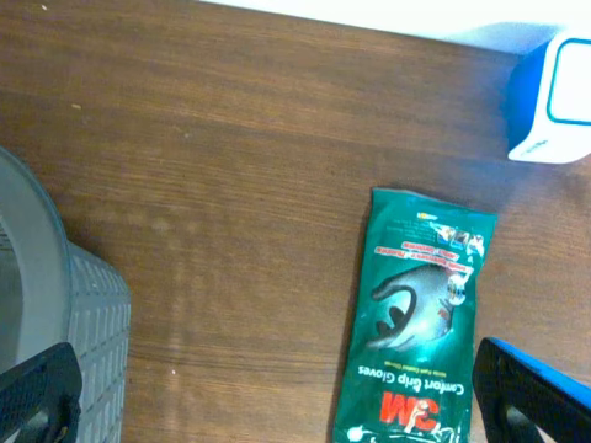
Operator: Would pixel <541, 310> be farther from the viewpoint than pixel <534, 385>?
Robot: yep
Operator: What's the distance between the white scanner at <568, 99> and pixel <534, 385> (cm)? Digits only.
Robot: 45.6
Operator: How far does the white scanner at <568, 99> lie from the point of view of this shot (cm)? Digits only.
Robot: 42.9
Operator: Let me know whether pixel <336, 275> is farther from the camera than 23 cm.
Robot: yep
